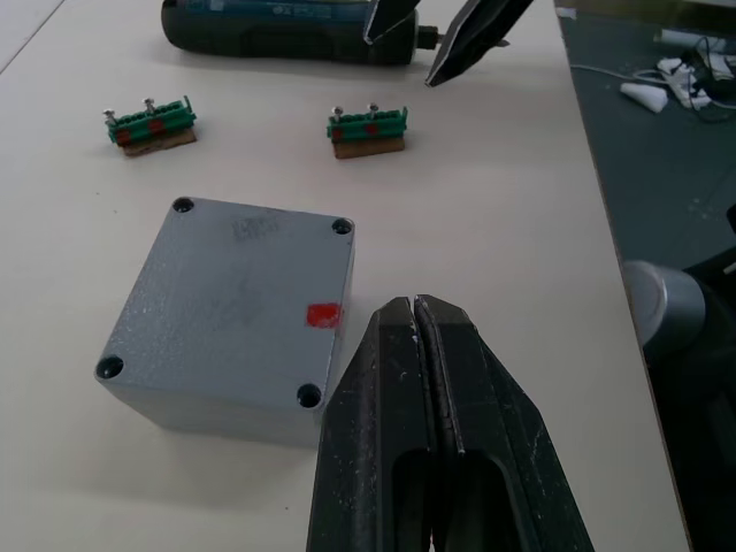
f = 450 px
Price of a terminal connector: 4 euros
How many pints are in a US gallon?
There are 8 US pints in a US gallon.
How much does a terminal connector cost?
A terminal connector costs 4 euros.
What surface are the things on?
A pale, flat tabletop
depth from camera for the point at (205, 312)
About 14.6 centimeters
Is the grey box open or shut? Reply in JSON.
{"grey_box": "shut"}
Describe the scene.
A grey box with a red mark on its lid sits on a pale table, with two green connector-like parts behind it and a dark screwdriver-like tool at the top. Black gripper jaws reach in from the bottom, and another pair of dark pointed tips shows at the top. To the right, past the table's edge, are a dark floor and some cables.
